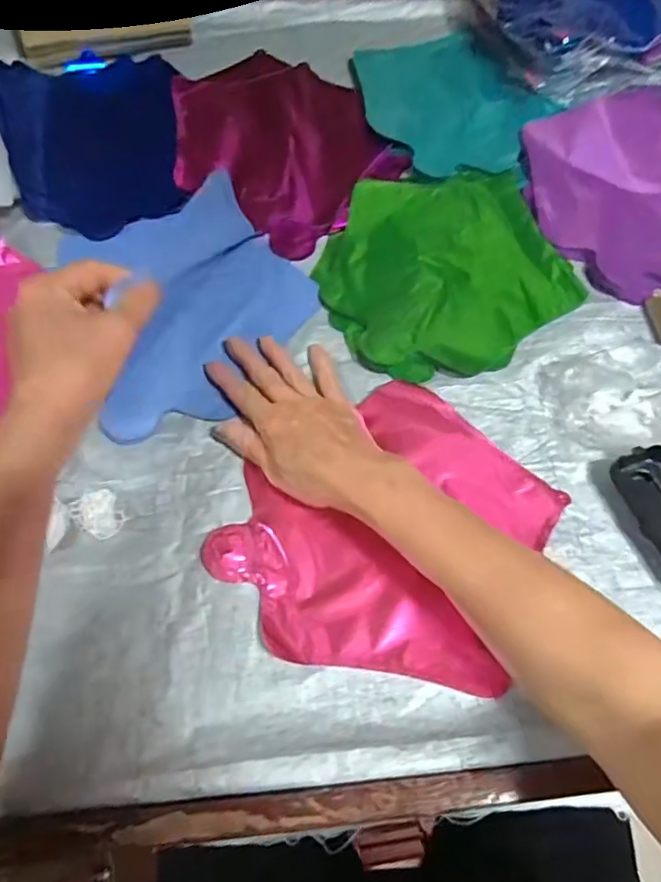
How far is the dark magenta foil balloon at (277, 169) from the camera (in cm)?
59.4
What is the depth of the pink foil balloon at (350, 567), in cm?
42.1
